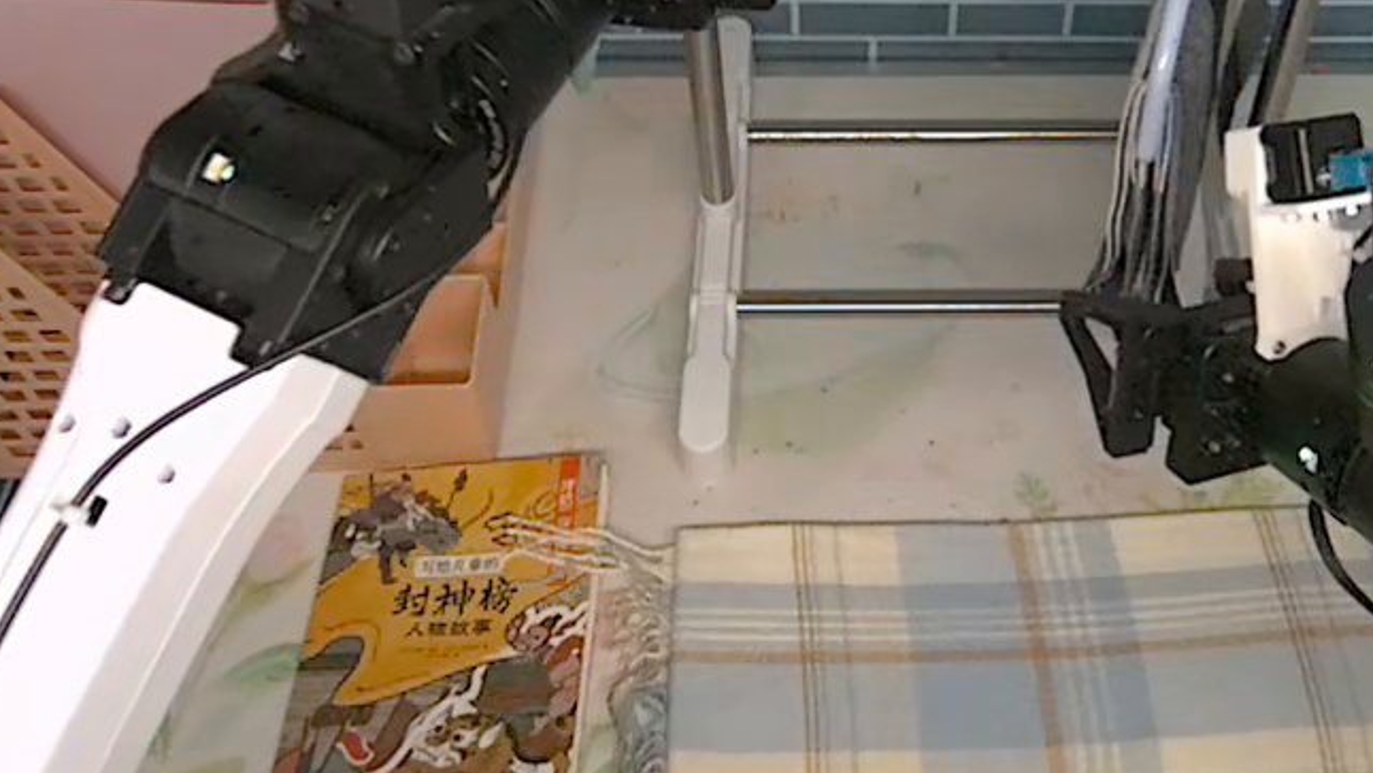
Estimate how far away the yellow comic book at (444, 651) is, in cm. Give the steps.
Physical size ≈ 17.8 cm
Endpoints: (299, 639), (590, 663)
Size in pixels = √((590 - 299)² + (663 - 639)²) = 292 px
Focal length ≈ 1570 px
Depth = focal length · physical size / size in pixels = 1570 · 17.8 / 292 = 95.7 cm
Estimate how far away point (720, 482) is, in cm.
100.6
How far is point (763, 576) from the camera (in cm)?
94.2
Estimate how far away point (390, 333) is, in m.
0.457
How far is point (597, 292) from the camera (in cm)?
110.3
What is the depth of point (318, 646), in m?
0.928
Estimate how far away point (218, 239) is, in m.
0.425
